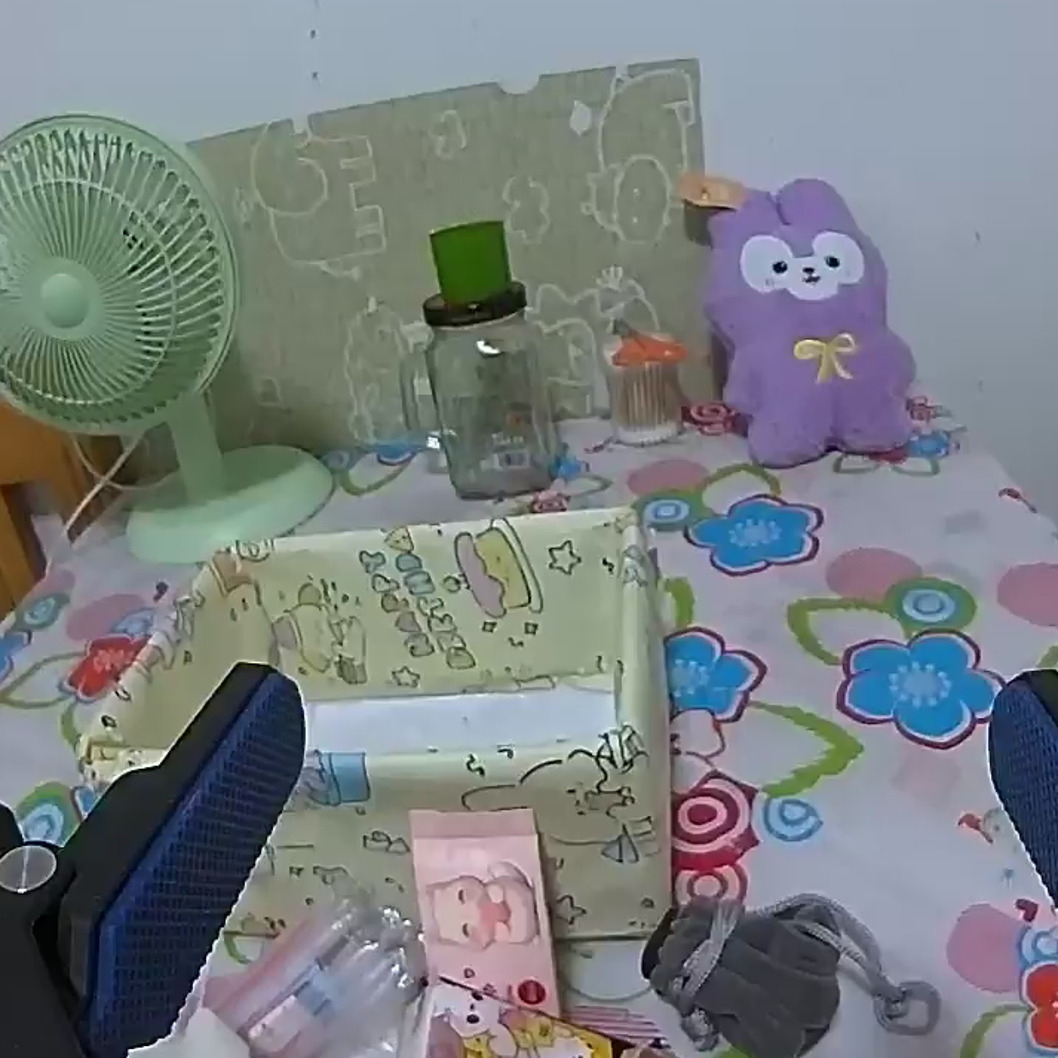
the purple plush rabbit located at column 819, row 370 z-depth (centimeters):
62.1
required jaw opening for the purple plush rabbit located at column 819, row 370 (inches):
4.7
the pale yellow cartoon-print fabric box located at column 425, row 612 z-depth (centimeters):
39.8
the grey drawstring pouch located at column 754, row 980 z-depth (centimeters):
23.4
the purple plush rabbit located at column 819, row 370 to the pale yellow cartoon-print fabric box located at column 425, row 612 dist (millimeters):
335
